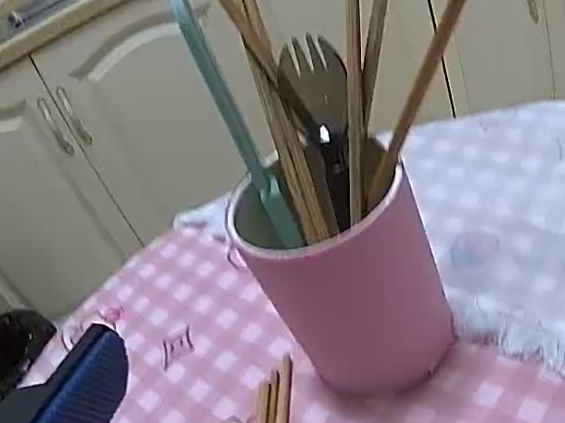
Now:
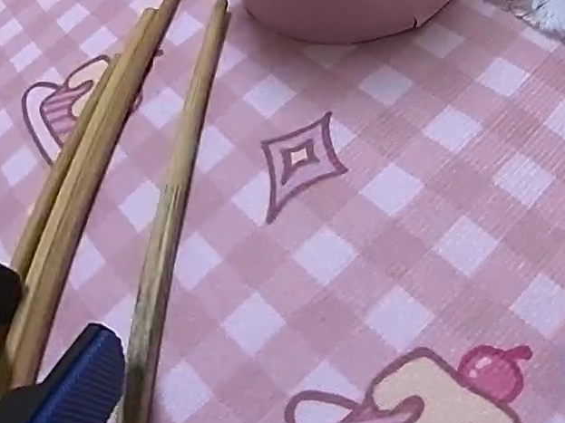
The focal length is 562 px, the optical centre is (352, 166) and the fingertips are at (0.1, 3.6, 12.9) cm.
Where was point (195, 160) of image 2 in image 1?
out of view
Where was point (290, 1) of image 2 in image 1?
[352, 379]
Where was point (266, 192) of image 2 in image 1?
out of view
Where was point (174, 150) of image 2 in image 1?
out of view
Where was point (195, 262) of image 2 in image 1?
out of view
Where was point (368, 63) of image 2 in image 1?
[406, 404]
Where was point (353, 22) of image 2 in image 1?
[391, 380]
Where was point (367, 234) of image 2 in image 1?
out of view
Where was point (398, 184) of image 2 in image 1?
out of view
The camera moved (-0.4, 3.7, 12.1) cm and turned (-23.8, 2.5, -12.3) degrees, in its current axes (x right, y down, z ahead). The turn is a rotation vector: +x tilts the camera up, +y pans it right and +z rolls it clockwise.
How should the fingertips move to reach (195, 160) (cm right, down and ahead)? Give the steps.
In image 1: out of view, so can't triangulate
Depth by eye ≈ 15.6 cm
Right of the camera = (x - centre x) · depth / focal length = (195 - 352) · 15.6 / 562 = -4.4 cm
Down from the camera = (y - centre y) · depth / focal length = (160 - 166) · 15.6 / 562 = -0.2 cm
From the fingertips = (right, down, depth) - fingertips = (-4.4, -0.2, 15.6) - (0.1, 3.6, 12.9) = (-4.5, -3.8, 2.7) cm
Between the fingers? no
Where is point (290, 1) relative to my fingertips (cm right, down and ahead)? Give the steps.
In image 1: (352, 379)
Lens distortion: too large to triangulate
Depth by eye ≈ 16.3 cm
Right of the camera ≈ -1.9 cm
Down from the camera ≈ -5.0 cm
From the fingertips = (right, down, depth) - fingertips = (-1.9, -5.0, 16.3) - (0.1, 3.6, 12.9) = (-2.0, -8.6, 3.4) cm
Between the fingers? no
